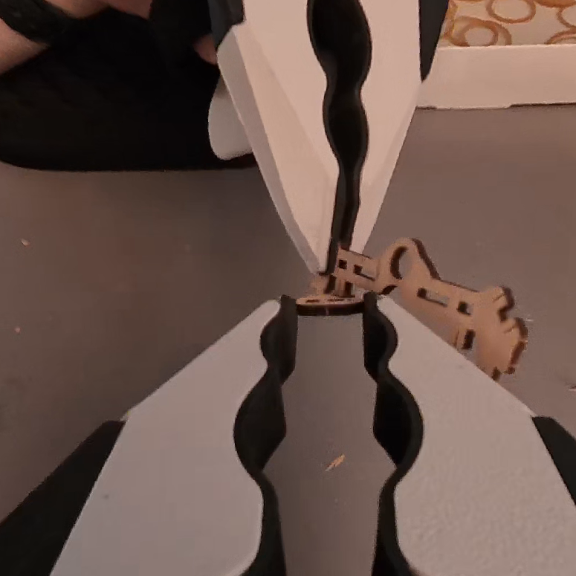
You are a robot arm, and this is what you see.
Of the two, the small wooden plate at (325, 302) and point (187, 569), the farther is the small wooden plate at (325, 302).
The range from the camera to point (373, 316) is 12 cm.
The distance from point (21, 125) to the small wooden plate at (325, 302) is 22 cm.
